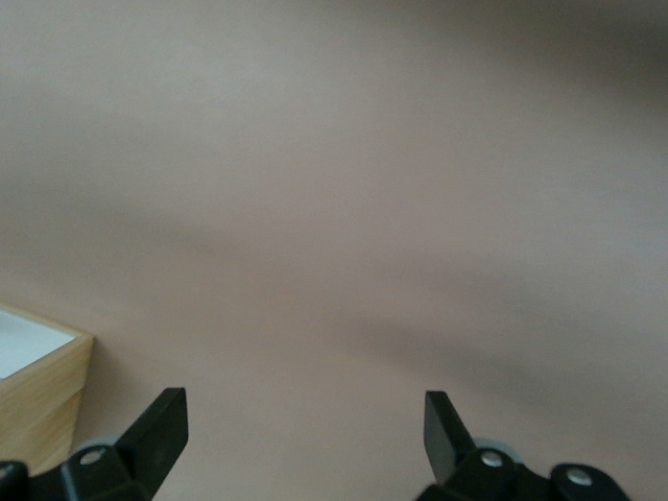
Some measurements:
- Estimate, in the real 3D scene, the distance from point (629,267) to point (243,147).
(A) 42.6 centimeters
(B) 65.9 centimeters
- (A)
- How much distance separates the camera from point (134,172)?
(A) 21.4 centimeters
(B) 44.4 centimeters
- (B)
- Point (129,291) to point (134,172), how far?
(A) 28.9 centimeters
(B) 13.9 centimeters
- (B)
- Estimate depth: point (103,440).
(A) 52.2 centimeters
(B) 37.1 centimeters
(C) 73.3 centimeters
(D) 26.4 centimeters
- (A)
